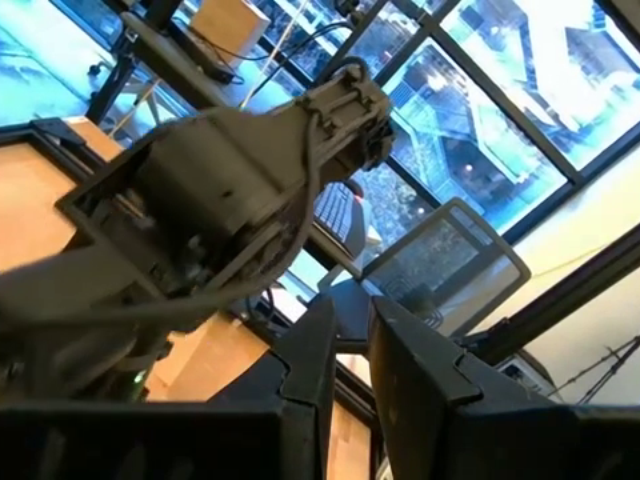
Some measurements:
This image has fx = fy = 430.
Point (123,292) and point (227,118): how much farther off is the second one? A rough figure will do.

About 2 in.

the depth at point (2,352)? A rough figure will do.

About 6 in.

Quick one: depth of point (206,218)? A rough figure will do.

About 8 in.

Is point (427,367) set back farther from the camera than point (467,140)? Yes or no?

No.

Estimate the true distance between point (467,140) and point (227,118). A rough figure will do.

About 129 in.

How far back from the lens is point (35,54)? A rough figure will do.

About 101 in.

